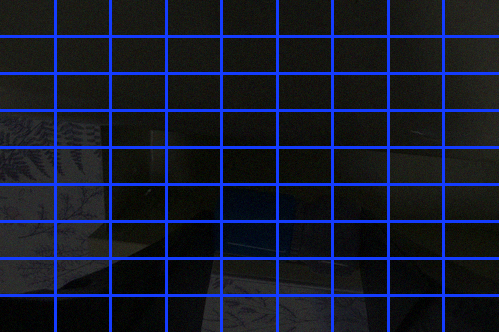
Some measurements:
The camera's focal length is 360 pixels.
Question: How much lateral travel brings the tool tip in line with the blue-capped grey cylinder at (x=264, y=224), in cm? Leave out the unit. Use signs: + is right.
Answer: -0.8

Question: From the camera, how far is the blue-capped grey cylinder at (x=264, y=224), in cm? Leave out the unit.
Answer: 13.6

